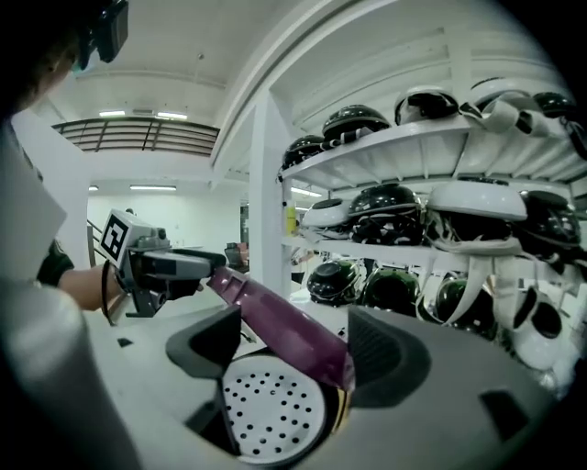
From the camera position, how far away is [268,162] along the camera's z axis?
2.749ft

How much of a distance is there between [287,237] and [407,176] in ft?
2.881

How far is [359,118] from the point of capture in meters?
0.408

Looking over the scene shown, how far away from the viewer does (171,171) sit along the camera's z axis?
7.330 ft

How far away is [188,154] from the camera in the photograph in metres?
2.373

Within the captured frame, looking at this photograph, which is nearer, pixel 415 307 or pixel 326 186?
pixel 415 307

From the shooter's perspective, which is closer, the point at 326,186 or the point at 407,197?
the point at 407,197

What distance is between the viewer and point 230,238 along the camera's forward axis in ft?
13.510

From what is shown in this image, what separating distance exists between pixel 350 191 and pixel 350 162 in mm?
484

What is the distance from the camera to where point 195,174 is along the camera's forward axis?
100.16 inches

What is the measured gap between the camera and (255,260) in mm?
940

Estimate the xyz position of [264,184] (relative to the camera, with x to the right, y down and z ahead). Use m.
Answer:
(-0.187, -0.328, 0.838)

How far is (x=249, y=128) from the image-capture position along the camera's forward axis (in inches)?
49.61

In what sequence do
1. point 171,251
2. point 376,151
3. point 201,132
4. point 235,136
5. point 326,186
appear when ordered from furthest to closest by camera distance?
point 201,132
point 235,136
point 326,186
point 376,151
point 171,251

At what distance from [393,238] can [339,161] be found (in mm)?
427

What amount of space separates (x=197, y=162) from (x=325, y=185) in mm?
3084

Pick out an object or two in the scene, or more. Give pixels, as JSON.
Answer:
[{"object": "lid", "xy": [276, 321]}]

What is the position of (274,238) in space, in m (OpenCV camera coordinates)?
(-0.127, 0.011, 0.901)
